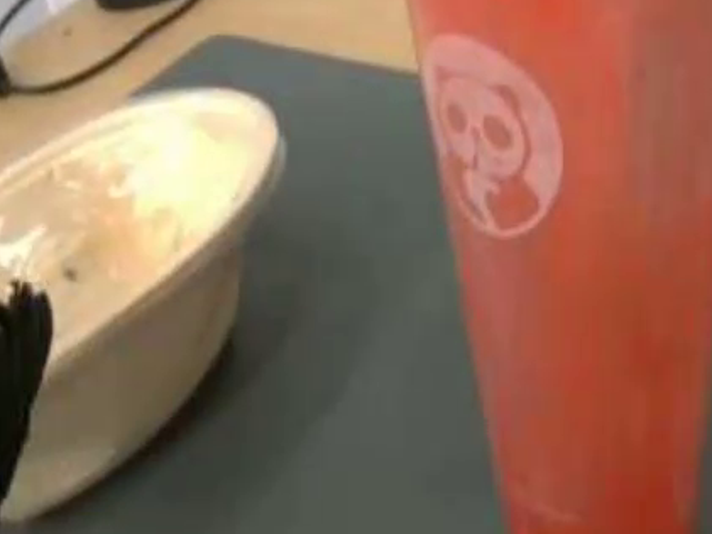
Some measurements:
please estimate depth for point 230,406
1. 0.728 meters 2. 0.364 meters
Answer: 2.
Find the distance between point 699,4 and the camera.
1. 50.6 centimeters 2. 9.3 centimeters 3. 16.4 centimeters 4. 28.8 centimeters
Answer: 3.
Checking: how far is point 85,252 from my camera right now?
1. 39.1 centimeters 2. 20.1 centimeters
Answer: 1.
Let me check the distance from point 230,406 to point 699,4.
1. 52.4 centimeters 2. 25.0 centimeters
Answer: 2.
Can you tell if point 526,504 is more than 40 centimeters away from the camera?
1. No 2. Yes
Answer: 1.
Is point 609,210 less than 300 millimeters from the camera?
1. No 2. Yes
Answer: 2.
